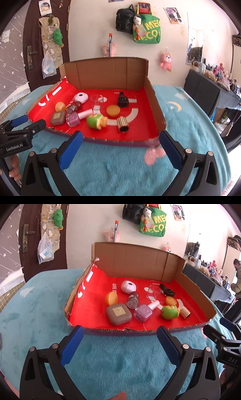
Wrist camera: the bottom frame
(1) Does the brown square compact located at (118, 313) fit in 8 cm of space side to side?
(a) Yes
(b) No
Solution: (a)
(2) The brown square compact located at (118, 313) is how far from the dark glitter jar located at (132, 300)?
(a) 9.2 cm
(b) 4.7 cm
(c) 17.7 cm
(d) 2.5 cm
Solution: (b)
(3) Quick check: how far is the orange egg located at (111, 298) from the purple nail-polish bottle located at (145, 311)?
(a) 4.0 cm
(b) 8.2 cm
Solution: (b)
(4) what is distance of the brown square compact located at (118, 313) to the camera
(a) 4.8 cm
(b) 9.5 cm
(c) 19.0 cm
Solution: (c)
